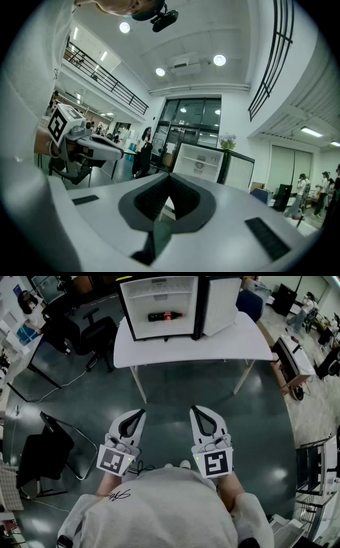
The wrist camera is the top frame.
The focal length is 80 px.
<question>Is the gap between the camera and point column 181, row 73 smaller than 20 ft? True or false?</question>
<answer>true</answer>
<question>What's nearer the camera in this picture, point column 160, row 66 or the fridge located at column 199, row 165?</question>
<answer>the fridge located at column 199, row 165</answer>
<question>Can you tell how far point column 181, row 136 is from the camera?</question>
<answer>~13.7 ft</answer>
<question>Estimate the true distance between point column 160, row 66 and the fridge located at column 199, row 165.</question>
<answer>~16.7 ft</answer>
